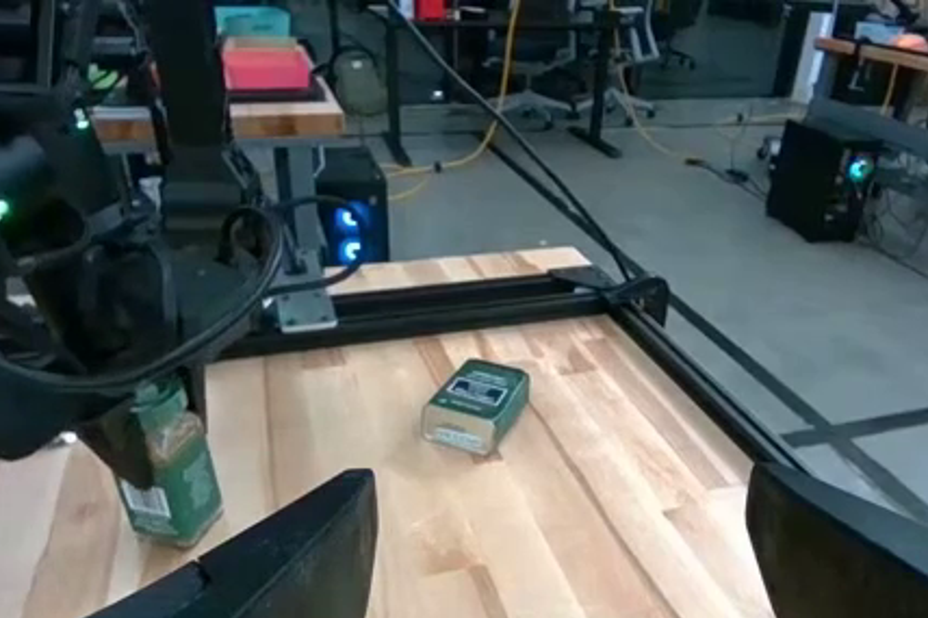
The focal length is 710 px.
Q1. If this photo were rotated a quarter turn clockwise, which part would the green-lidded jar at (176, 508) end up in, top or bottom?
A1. Top

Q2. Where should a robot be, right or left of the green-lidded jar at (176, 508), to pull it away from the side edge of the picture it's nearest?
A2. Right

